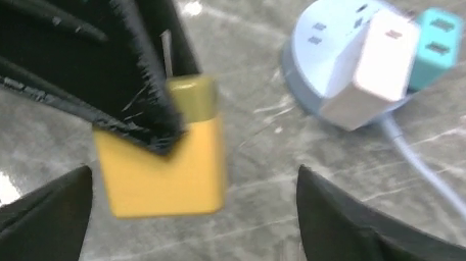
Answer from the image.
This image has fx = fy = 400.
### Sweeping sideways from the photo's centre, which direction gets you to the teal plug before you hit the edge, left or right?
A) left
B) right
B) right

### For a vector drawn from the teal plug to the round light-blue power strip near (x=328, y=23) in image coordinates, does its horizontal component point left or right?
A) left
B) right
A) left

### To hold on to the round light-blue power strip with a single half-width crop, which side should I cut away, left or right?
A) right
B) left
B) left

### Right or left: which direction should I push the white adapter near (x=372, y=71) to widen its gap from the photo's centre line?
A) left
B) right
B) right

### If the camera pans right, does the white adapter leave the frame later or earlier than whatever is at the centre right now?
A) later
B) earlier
A) later

